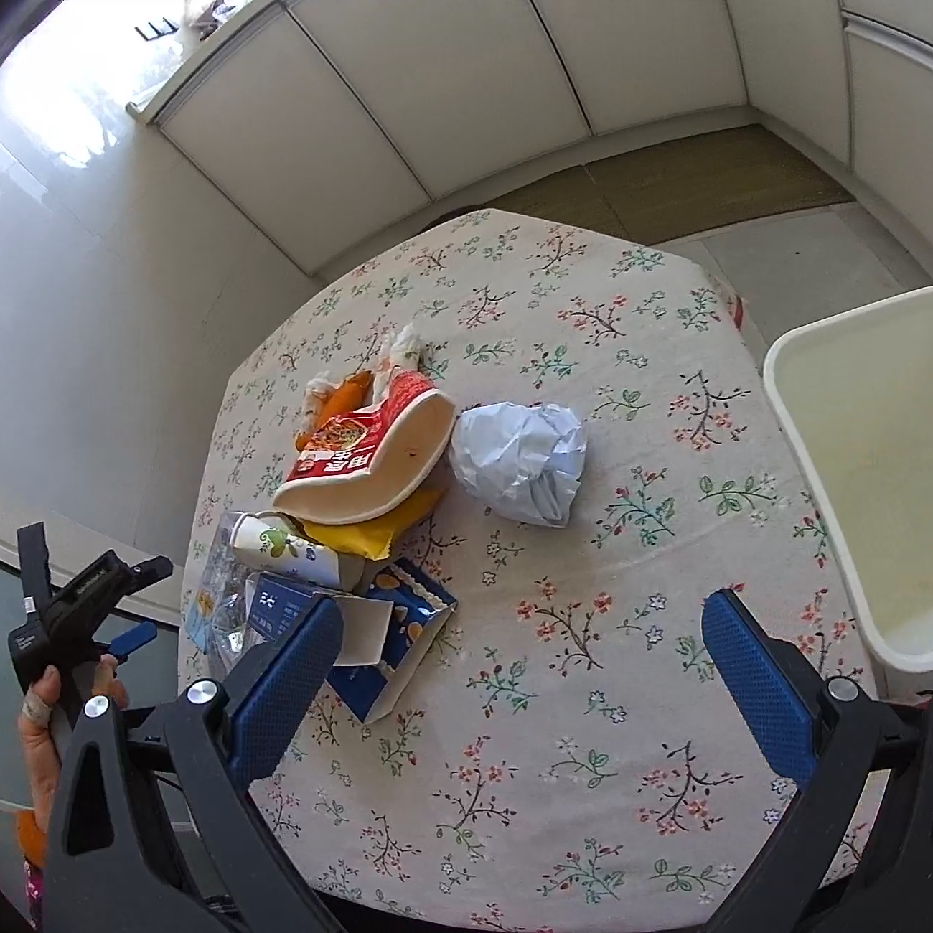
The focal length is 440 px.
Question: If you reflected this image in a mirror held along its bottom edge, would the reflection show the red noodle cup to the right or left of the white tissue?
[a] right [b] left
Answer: b

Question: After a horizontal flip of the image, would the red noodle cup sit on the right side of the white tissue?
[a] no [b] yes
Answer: b

